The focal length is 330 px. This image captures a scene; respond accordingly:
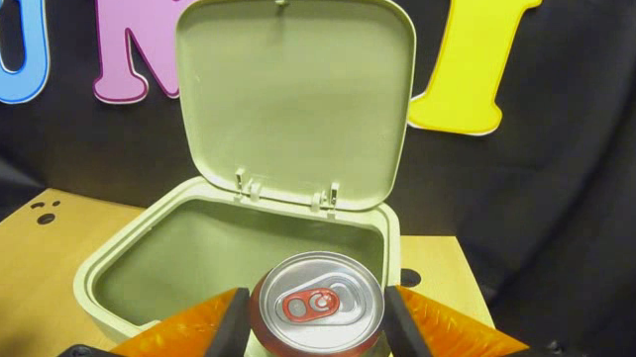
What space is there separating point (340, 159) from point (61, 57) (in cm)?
52.8

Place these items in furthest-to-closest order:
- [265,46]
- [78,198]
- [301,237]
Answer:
[78,198]
[301,237]
[265,46]

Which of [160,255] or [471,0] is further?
[471,0]

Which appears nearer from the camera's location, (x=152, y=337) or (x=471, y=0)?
(x=152, y=337)

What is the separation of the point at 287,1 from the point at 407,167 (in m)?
0.373

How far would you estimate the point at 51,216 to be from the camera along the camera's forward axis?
0.602 meters

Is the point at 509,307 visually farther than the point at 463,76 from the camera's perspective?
Yes

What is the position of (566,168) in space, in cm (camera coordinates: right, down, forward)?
(46.3, -1.2, 46.0)

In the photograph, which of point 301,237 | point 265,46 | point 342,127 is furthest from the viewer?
point 301,237

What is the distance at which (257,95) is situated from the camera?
24.4 cm

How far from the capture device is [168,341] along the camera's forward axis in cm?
9.0

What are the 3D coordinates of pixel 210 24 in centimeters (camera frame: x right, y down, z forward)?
(-8.4, -13.6, 21.2)

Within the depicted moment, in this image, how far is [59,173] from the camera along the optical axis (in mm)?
589

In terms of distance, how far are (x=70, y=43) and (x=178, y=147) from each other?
0.300 meters

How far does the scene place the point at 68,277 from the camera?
1.477 ft

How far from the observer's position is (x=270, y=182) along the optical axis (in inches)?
11.61

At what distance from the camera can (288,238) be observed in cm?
33.6

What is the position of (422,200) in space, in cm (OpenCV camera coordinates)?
(19.0, 4.7, 55.7)

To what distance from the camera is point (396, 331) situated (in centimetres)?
11.2

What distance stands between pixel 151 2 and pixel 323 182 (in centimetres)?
37.1

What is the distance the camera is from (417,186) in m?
0.534

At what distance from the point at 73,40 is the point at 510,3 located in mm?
670

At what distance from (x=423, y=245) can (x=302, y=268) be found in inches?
23.35
